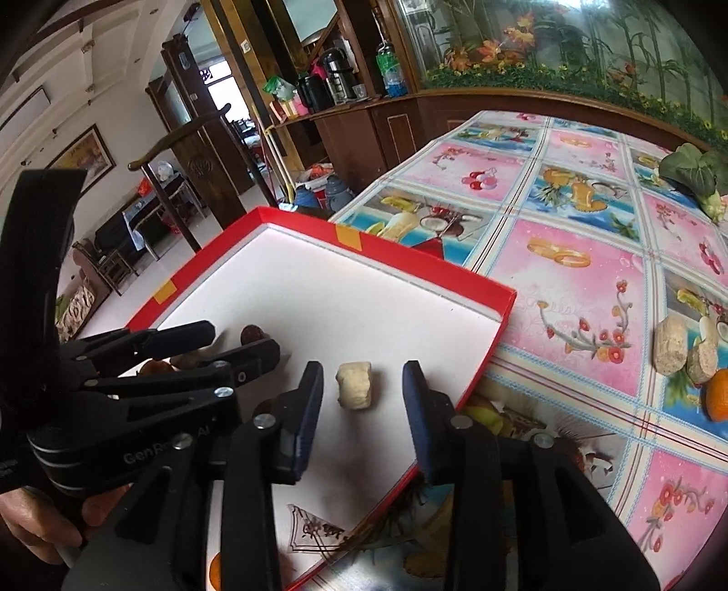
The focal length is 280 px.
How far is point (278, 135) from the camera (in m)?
1.689
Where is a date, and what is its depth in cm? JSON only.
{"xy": [251, 333], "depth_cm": 16.4}
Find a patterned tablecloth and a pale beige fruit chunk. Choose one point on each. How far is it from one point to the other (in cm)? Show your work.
Patterned tablecloth: pixel (587, 255), depth ≈ 15.7 cm
Pale beige fruit chunk: pixel (355, 384), depth ≈ 12.1 cm
Offset in the image plane ≈ 18.7 cm
Depth offset = 15.7 − 12.1 = 3.6 cm
Straight-line distance = √(offset in the image plane² + depth offset²) = √(18.7² + 3.6²) = 19.0 cm
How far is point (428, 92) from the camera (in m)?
1.006
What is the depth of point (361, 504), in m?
0.101
